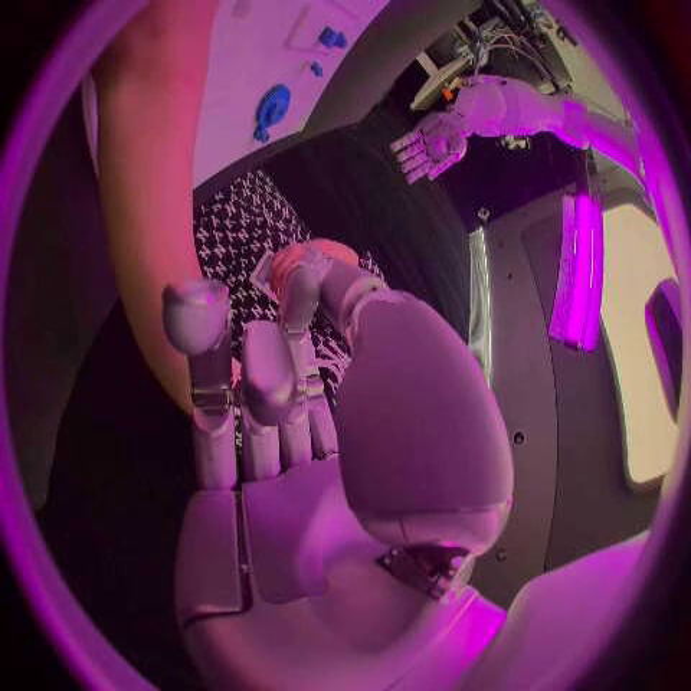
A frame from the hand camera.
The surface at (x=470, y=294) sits 1.88 m from the camera.
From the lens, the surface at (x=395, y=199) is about 1.16 m away.
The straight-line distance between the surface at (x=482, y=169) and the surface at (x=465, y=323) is 1.62 m.
